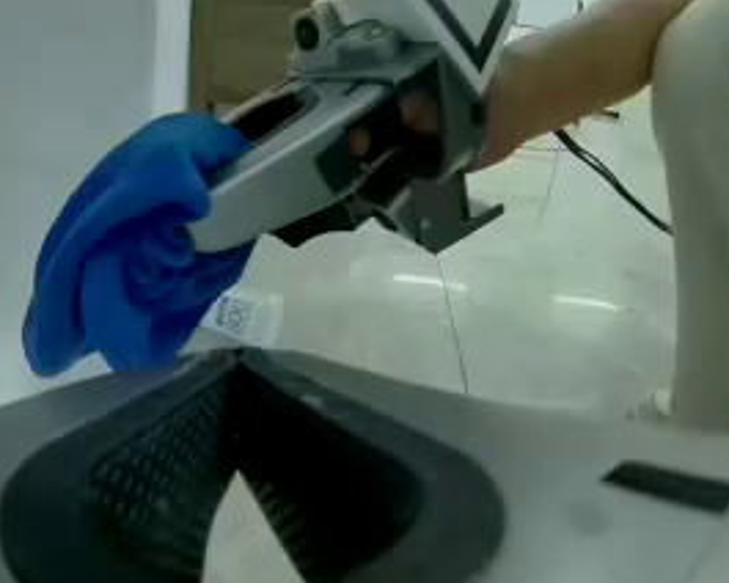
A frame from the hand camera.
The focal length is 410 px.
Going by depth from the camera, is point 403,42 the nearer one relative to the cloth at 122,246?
no

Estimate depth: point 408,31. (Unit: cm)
about 15.5 cm

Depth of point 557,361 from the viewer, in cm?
about 58.4 cm

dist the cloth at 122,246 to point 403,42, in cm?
about 14.5 cm

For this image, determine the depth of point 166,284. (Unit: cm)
about 14.4 cm

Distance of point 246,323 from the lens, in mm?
about 458 mm

